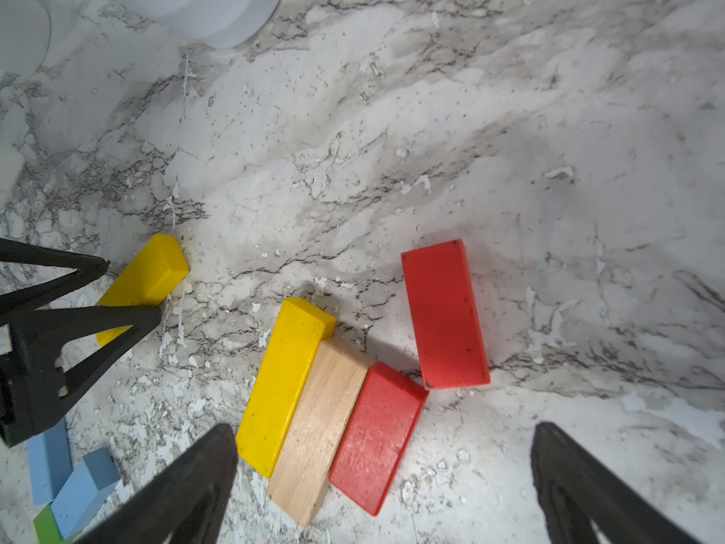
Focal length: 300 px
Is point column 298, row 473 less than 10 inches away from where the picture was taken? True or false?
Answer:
True.
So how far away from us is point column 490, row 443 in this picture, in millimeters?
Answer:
142
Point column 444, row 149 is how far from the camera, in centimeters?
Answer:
15.3
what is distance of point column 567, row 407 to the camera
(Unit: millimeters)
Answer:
129
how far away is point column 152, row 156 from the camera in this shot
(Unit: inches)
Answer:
9.5
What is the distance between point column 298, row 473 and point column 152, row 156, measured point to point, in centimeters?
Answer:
23.5
